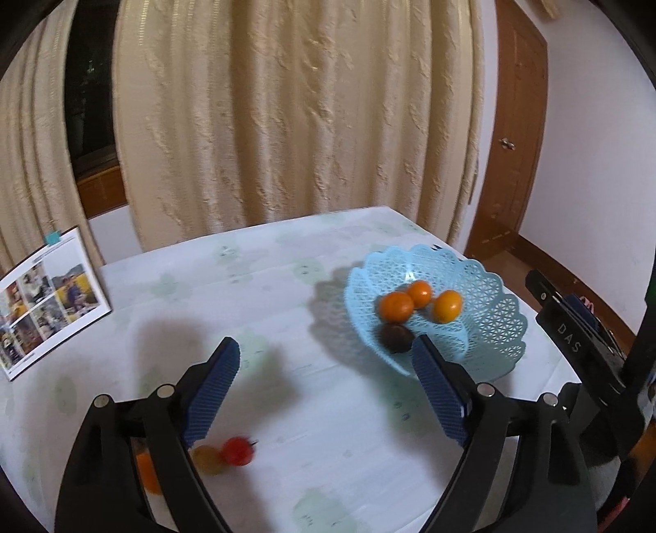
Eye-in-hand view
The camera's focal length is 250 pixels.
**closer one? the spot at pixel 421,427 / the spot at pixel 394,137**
The spot at pixel 421,427

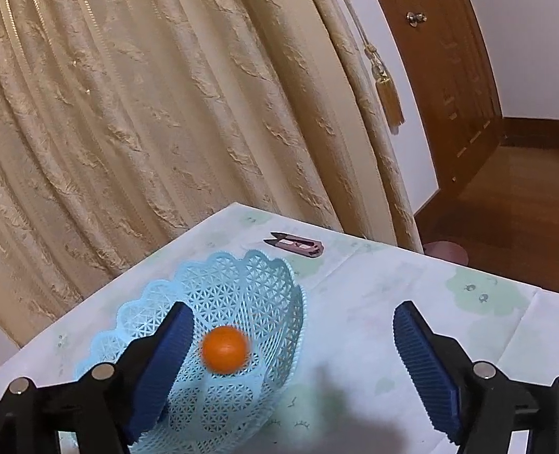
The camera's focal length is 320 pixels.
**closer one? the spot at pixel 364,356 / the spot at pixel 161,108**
The spot at pixel 364,356

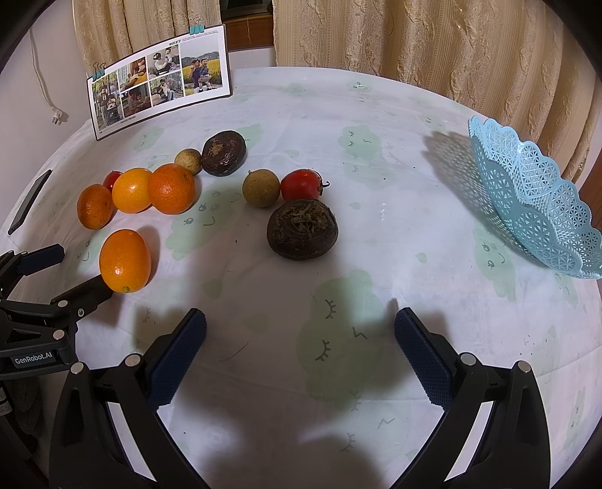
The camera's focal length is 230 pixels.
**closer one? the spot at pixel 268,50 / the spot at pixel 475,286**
The spot at pixel 475,286

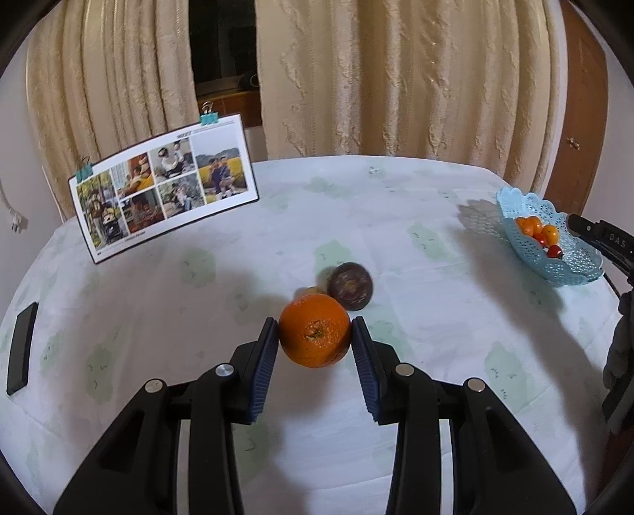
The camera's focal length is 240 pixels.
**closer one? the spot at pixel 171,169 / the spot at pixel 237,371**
The spot at pixel 237,371

